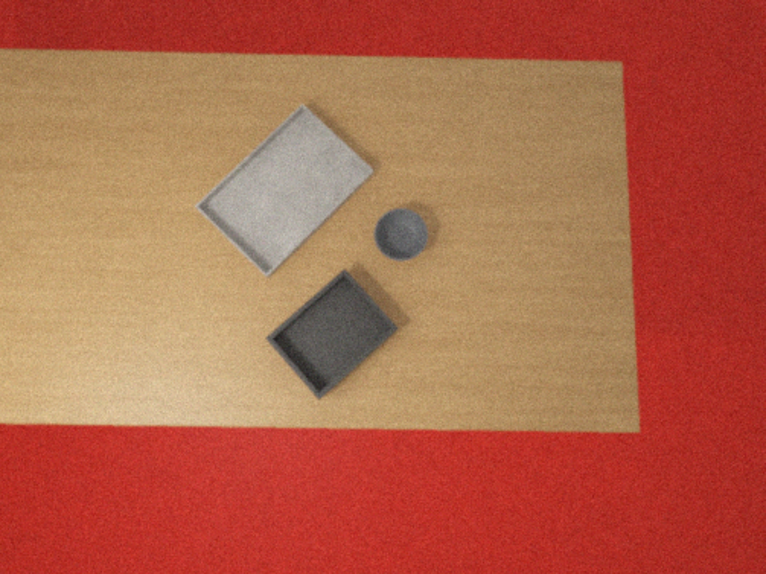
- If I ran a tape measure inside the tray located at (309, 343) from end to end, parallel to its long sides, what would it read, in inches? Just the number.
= 6.3
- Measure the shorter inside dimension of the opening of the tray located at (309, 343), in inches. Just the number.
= 4.7
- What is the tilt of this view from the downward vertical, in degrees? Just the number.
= 8
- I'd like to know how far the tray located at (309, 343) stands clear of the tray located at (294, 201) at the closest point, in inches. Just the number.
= 3.2
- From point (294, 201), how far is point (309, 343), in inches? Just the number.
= 10.0
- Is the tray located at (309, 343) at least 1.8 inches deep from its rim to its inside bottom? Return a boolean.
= false
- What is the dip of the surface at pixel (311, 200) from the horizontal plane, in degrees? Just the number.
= 0
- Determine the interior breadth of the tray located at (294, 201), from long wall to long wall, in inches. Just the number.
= 6.8
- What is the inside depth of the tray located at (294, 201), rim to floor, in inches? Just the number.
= 0.8
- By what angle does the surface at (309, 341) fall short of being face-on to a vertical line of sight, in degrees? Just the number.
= 0
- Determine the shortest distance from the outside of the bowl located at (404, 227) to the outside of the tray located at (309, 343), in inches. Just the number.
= 2.6
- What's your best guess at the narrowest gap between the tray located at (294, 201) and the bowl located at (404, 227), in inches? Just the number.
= 2.7
